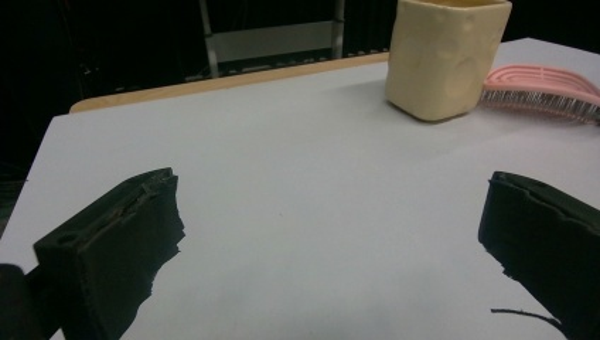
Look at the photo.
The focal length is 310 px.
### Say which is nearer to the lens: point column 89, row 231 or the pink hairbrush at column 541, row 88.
point column 89, row 231

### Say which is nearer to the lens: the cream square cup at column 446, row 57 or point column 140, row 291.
point column 140, row 291

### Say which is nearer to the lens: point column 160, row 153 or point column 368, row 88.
point column 160, row 153

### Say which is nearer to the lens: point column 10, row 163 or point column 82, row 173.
point column 82, row 173

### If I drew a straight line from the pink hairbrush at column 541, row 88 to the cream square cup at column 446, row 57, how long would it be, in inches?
5.0

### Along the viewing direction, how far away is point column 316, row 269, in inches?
7.2

